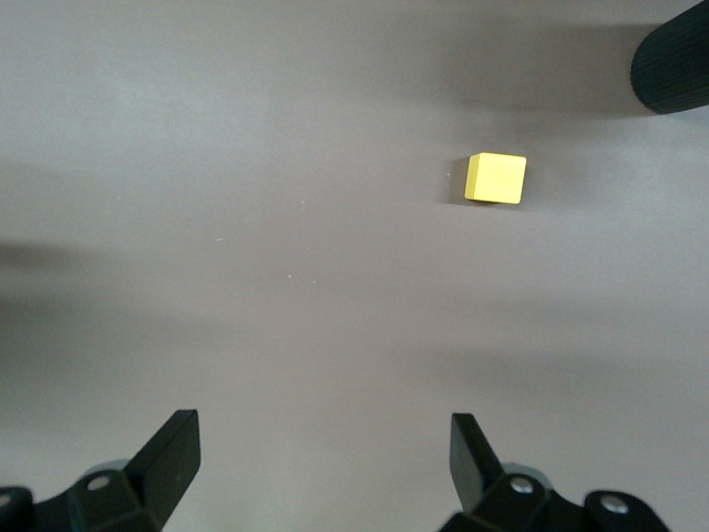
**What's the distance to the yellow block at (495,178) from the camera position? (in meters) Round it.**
It's 0.45 m away.

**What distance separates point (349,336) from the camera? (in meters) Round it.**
Around 0.54 m.

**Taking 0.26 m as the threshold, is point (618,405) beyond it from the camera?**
yes

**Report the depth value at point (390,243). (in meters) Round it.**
I'd say 0.52 m.

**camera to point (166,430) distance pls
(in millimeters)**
It's about 130 mm away.

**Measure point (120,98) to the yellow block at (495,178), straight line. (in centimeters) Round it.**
Just about 44 cm.

